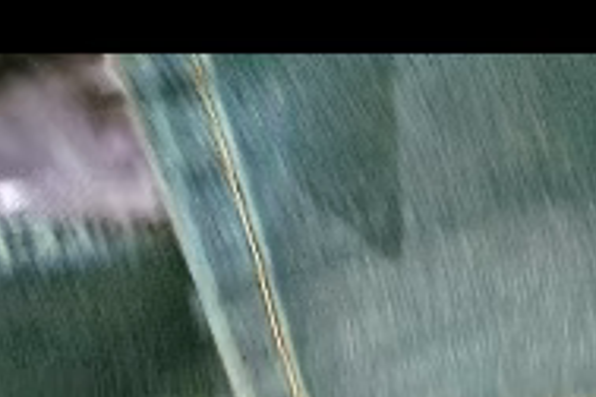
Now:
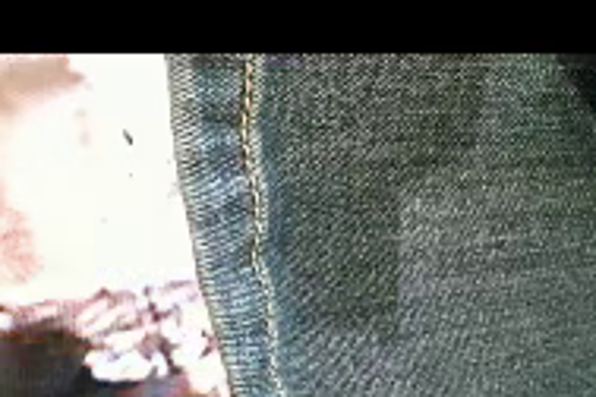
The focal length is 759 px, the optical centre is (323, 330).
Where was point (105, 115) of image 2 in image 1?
out of view
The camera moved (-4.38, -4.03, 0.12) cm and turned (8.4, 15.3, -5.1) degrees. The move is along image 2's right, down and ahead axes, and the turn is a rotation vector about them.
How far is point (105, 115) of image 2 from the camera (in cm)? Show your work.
Same point in image 1: out of view, so can't triangulate
Depth by eye ≈ 13.1 cm
